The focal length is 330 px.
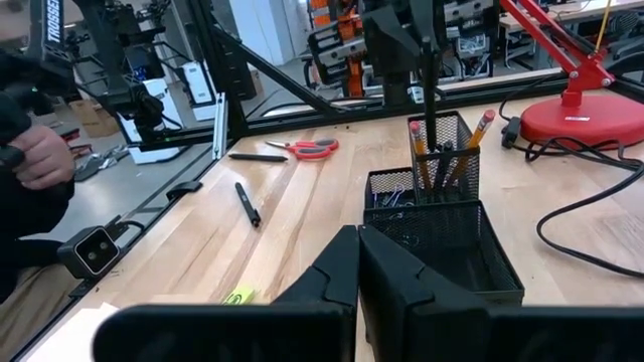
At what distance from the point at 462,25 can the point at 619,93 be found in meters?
0.423

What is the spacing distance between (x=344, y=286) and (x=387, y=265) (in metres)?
0.013

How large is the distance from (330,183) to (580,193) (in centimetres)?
29.8

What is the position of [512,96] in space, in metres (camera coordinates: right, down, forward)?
(0.359, -0.164, 0.613)

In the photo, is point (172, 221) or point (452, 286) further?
point (172, 221)

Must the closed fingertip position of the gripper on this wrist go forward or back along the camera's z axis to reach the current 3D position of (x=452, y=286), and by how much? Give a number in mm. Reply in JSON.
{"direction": "back", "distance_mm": 45}

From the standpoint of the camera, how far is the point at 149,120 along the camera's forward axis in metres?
0.775

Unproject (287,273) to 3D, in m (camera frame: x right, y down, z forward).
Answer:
(-0.037, 0.093, 0.334)

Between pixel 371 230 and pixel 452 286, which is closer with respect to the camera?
pixel 452 286

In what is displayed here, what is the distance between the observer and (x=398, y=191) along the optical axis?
380 millimetres

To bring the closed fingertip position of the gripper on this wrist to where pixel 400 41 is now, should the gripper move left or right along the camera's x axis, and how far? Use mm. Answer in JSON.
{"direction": "right", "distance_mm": 55}

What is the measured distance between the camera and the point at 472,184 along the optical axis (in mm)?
295

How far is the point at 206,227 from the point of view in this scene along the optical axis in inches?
17.33

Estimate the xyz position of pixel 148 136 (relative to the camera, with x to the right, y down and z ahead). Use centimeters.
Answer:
(-43.3, -11.5, 80.3)

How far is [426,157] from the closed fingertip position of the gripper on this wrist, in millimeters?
198

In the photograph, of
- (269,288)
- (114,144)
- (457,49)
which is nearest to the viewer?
(269,288)

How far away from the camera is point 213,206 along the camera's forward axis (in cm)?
49.1

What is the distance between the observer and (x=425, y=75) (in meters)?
0.271

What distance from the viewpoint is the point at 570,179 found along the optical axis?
0.372 meters

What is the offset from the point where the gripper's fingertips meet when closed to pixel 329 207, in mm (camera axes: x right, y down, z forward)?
(-2, 14, 317)

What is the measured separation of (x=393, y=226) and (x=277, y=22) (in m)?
5.158

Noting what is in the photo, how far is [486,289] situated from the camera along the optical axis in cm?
26.3

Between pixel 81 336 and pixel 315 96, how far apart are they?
0.558 metres

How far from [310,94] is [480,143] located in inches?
14.24

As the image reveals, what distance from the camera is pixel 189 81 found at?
3.561 metres

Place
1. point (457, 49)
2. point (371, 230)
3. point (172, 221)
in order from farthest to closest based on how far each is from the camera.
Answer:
1. point (457, 49)
2. point (172, 221)
3. point (371, 230)

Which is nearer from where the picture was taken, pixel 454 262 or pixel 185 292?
pixel 454 262
